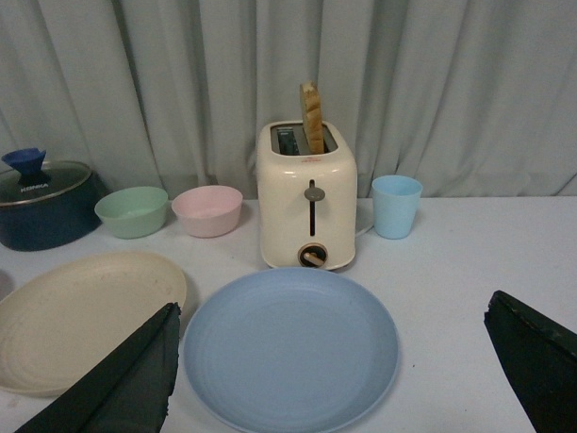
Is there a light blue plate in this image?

yes

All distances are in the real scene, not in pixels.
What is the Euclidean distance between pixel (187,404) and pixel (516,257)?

about 49.3 centimeters

